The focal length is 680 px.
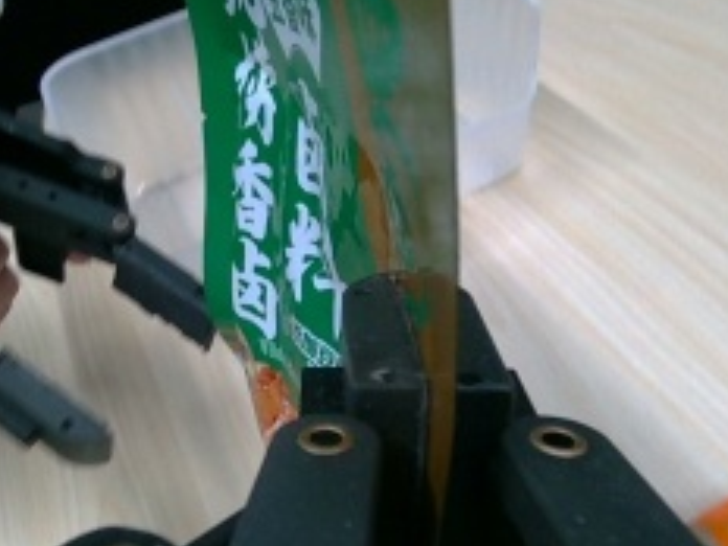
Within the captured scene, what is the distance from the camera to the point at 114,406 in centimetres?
31.6

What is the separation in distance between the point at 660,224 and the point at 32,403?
0.29 meters

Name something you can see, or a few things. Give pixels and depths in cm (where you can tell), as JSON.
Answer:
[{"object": "packet", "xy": [296, 167]}, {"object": "container", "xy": [484, 58], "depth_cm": 38.8}]

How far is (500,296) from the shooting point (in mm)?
329

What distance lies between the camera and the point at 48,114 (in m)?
0.34

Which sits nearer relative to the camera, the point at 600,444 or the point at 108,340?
the point at 600,444

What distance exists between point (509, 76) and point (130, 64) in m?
0.21

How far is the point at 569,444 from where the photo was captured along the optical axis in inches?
2.85

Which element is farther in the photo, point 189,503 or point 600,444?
point 189,503

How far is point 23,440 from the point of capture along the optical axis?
0.609 feet

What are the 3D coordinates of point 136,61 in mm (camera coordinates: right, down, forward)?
(-130, -121, 382)

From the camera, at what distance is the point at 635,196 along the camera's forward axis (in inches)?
14.25

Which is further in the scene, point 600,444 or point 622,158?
point 622,158

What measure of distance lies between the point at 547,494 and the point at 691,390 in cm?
24.6

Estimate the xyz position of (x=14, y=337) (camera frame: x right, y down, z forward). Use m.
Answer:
(-0.188, 0.035, 0.357)

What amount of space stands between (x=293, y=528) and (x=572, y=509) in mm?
24

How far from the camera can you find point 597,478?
0.07m

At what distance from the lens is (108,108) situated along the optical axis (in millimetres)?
386
